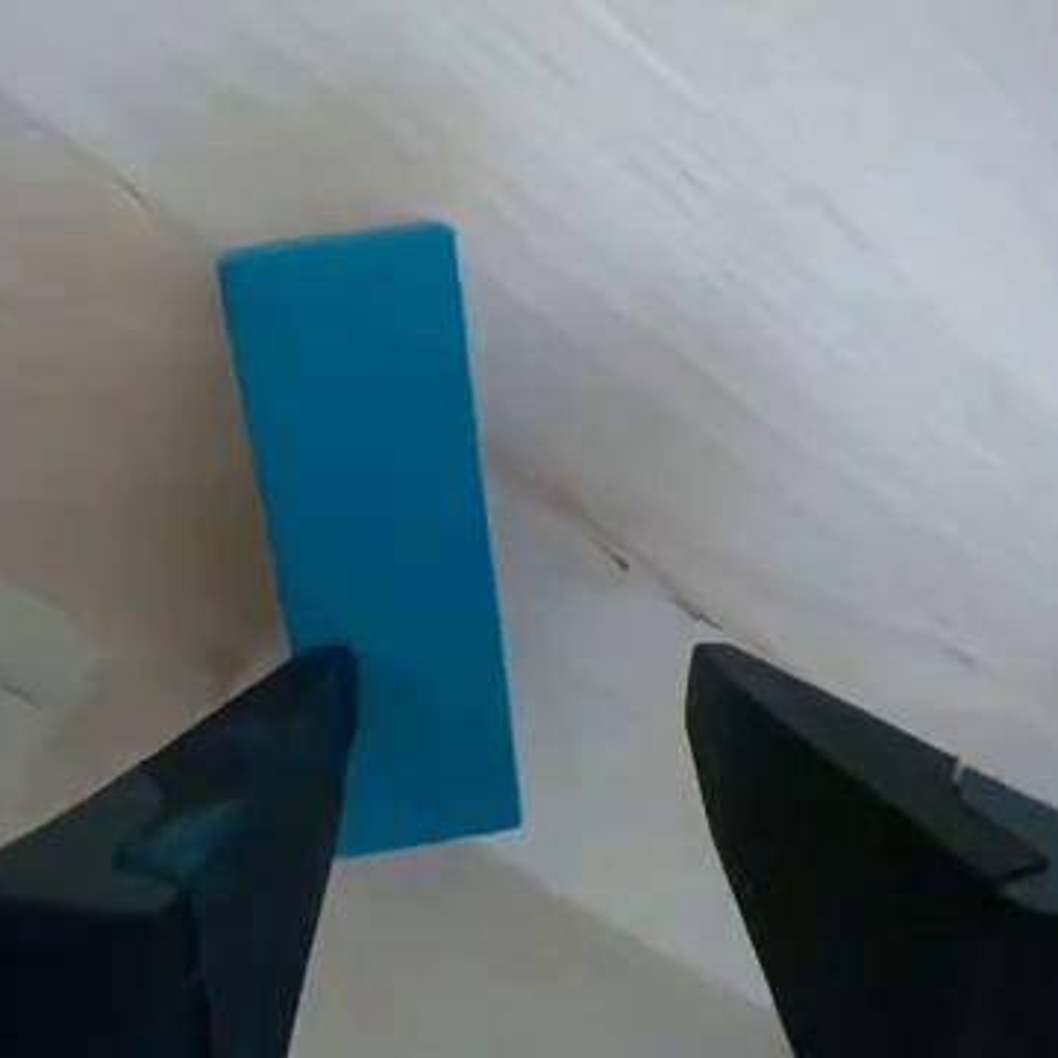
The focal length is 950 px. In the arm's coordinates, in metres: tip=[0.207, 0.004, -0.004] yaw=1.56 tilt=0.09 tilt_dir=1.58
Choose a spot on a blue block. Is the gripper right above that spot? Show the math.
Blue block: at (368, 530)
Where the gripper would land: (515, 644)
Gap right in the picture ≈ -0.018 m
Gap up in the picture ≈ 0.021 m
Picture right, in the arm's axes = (cos(yaw), sin(yaw)) = (cos(1.56), sin(1.56)) = (0.011, 1.000)
Picture up, in the arm's axes = (-sin(yaw), cos(yaw)) = (-1.000, 0.011)
Move = gap right × picture right + gap up × picture up = -0.018 × (0.011, 1.000) + 0.021 × (-1.000, 0.011) = (-0.021, -0.018) m
New position = tip + move = (0.207, 0.004) + (-0.021, -0.018) = (0.186, -0.014) m
Length of the move = √((-0.021)² + (-0.018)²) = 0.028 m
Lined up (within 0.02 m)? 0.028 ≥ 0.02, so no
